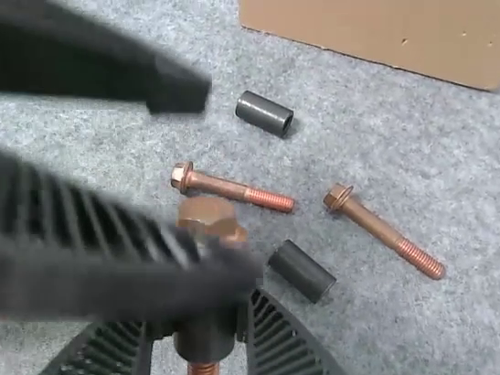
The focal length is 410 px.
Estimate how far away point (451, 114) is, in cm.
27.2
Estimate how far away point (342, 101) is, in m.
0.28
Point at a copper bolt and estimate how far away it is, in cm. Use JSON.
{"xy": [210, 222], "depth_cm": 9.3}
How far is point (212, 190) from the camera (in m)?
0.25
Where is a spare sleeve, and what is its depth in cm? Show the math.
Location: (302, 270)
Opposite edges: (275, 250), (325, 291)
Size in the image = √((325 - 275)² + (291 - 250)²) = 65 px
Real size ≈ 3.4 cm
Depth = focal length · real size / size in the image = 410 · 3.4 / 65 = 21.4 cm
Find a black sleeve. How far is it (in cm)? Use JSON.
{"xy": [207, 340], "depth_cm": 11.7}
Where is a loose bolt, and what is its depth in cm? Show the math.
Location: (233, 190)
Opposite edges: (171, 174), (292, 198)
Size in the image = √((292 - 171)² + (198 - 174)²) = 123 px
Real size ≈ 7.4 cm
Depth = focal length · real size / size in the image = 410 · 7.4 / 123 = 24.7 cm
